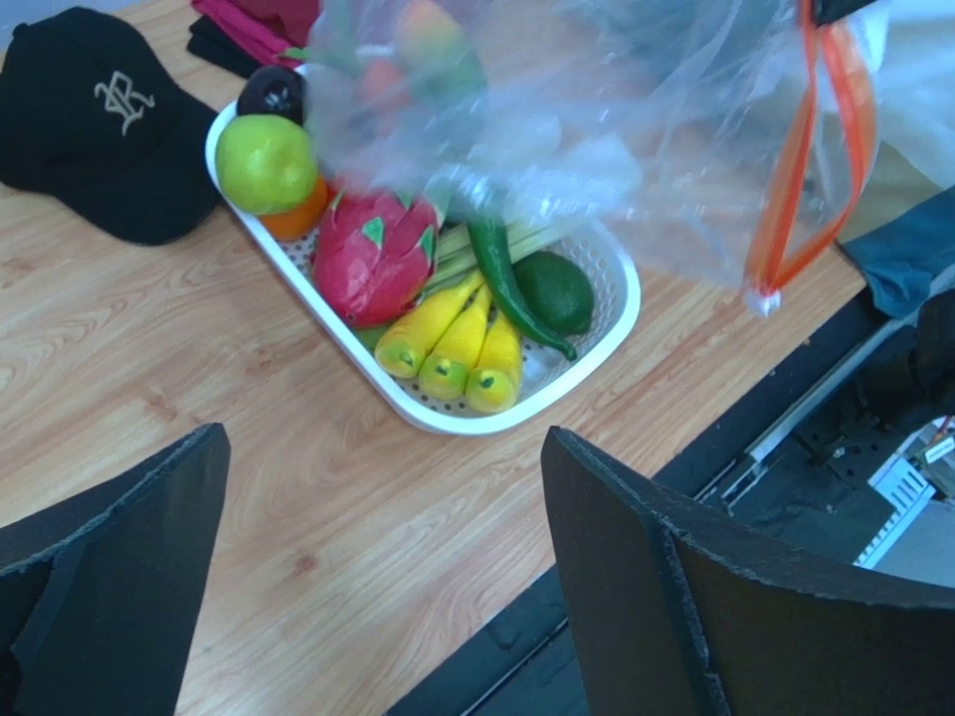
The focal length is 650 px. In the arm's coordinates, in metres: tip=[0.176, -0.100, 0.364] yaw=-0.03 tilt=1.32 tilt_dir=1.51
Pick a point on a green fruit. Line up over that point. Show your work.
Green fruit: at (553, 281)
Spot straight below the gripper: (329, 600)
Error right in the image ≈ 0.172 m
Error up in the image ≈ 0.247 m
Image right, in the arm's axes = (cos(yaw), sin(yaw)) = (cos(-0.03), sin(-0.03)) = (1.000, -0.030)
Image up, in the arm's axes = (-sin(yaw), cos(yaw)) = (0.030, 1.000)
Move = error right * image right + error up * image up = 0.172 * (1.000, -0.030) + 0.247 * (0.030, 1.000) = (0.179, 0.242) m
New position = tip + move = (0.176, -0.100) + (0.179, 0.242) = (0.355, 0.142) m
Distance to move = sqrt(0.179^2 + 0.242^2) = 0.301 m
Already lined up (within 0.02 m)? 0.301 >= 0.02, so no
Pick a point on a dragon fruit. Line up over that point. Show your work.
Dragon fruit: at (376, 230)
Spot straight below the gripper: (329, 600)
Error right in the image ≈ 0.018 m
Error up in the image ≈ 0.241 m
Image right, in the arm's axes = (cos(yaw), sin(yaw)) = (cos(-0.03), sin(-0.03)) = (1.000, -0.030)
Image up, in the arm's axes = (-sin(yaw), cos(yaw)) = (0.030, 1.000)
Move = error right * image right + error up * image up = 0.018 * (1.000, -0.030) + 0.241 * (0.030, 1.000) = (0.025, 0.240) m
New position = tip + move = (0.176, -0.100) + (0.025, 0.240) = (0.201, 0.140) m
Distance to move = sqrt(0.025^2 + 0.240^2) = 0.241 m
Already lined up (within 0.02 m)? 0.241 >= 0.02, so no
